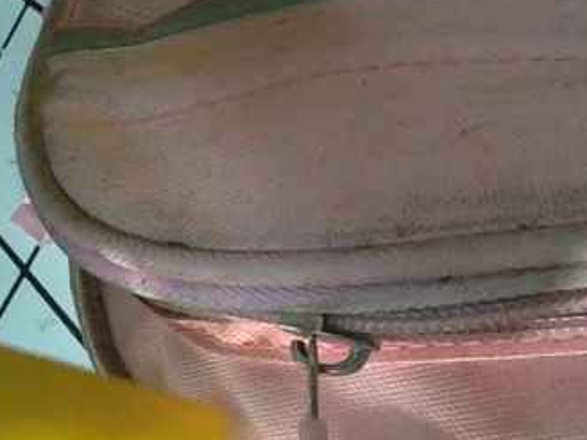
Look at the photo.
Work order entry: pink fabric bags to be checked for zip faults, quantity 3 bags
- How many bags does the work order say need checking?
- 3 bags
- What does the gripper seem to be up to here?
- Probably working the bag's zip
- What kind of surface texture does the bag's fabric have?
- A fine woven texture
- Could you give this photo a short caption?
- A close-up of a worn, pinkish bag with a partly open zip.
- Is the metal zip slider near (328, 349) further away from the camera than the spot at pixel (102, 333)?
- Nope.
